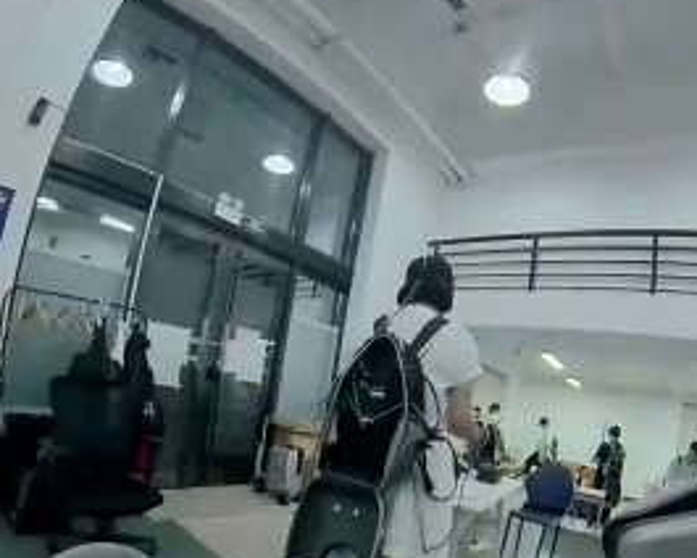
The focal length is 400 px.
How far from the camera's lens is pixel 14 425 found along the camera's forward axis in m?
2.358

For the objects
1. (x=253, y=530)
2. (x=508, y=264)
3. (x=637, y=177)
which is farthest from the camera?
(x=508, y=264)

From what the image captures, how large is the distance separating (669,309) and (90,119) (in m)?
6.025

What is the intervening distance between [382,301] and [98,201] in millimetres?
3308

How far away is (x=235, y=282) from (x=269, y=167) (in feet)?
4.622

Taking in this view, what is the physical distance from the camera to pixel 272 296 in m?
4.561

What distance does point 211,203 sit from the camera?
411.9 centimetres

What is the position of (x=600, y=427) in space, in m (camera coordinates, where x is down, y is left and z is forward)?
(1.749, -3.311, 4.334)

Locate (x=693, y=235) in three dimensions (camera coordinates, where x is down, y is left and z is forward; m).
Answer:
(-0.773, -3.774, 3.730)

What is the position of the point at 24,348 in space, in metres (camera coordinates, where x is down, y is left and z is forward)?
(0.340, 2.400, 2.560)

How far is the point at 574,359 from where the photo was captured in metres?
4.864

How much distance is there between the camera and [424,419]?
3.895ft

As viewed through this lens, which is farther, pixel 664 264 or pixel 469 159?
pixel 469 159

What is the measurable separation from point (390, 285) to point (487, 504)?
12.406ft

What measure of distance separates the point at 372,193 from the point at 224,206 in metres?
2.008

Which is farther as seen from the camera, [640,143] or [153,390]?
[640,143]

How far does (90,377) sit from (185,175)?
2343 mm

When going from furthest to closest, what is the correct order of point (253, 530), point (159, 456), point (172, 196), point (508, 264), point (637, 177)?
point (508, 264) > point (637, 177) > point (172, 196) > point (159, 456) > point (253, 530)

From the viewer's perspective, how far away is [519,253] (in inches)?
206.59

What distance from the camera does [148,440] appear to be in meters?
2.696

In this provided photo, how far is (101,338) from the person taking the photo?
108.80 inches

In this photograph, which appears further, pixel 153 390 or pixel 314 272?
pixel 314 272

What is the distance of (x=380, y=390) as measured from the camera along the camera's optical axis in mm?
1222
